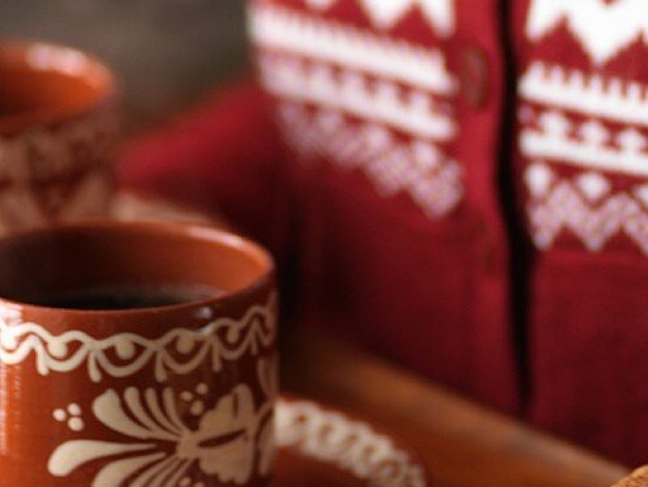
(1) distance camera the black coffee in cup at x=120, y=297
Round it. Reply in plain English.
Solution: From where the picture was taken, the black coffee in cup at x=120, y=297 is about 0.70 m away.
